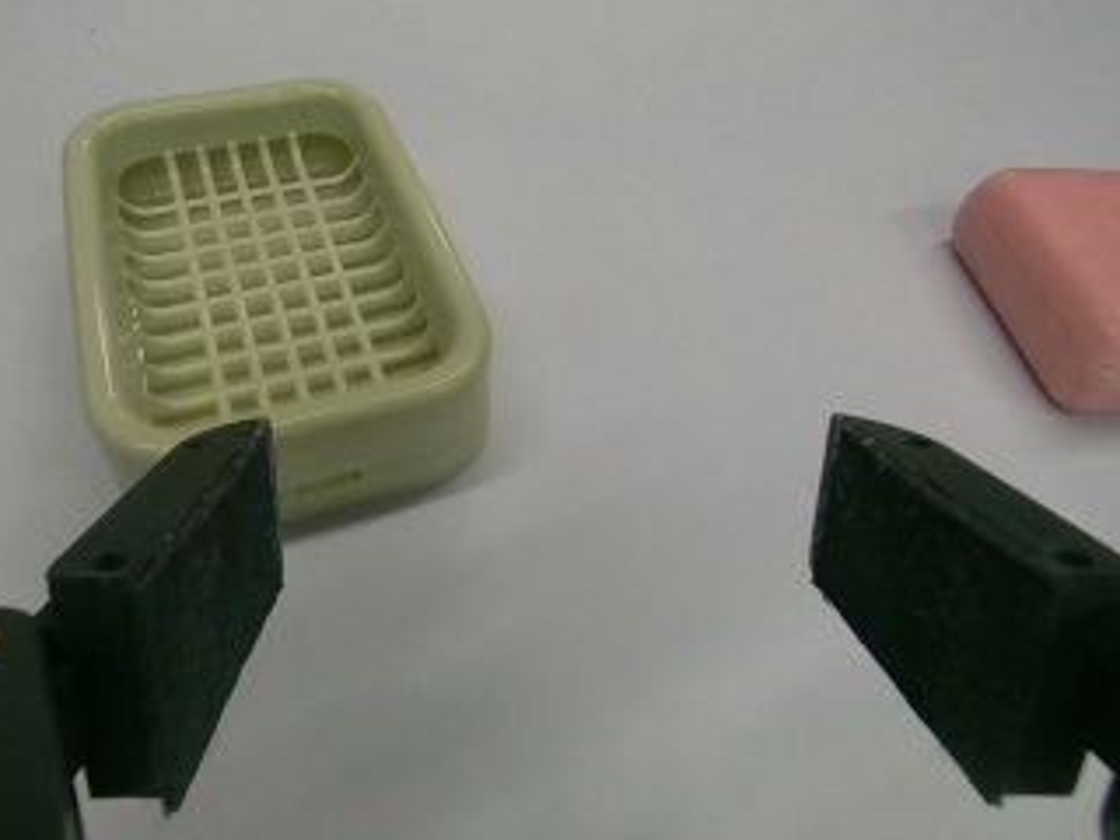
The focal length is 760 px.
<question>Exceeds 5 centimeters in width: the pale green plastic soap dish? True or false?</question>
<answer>True</answer>
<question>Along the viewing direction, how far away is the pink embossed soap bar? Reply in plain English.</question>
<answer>Along the camera's viewing axis, the pink embossed soap bar is 20.2 centimeters out.</answer>
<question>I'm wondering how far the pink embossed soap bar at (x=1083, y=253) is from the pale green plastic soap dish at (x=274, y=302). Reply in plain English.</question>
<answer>The distance of the pale green plastic soap dish at (x=274, y=302) from the pink embossed soap bar at (x=1083, y=253) is about 21.3 centimeters.</answer>
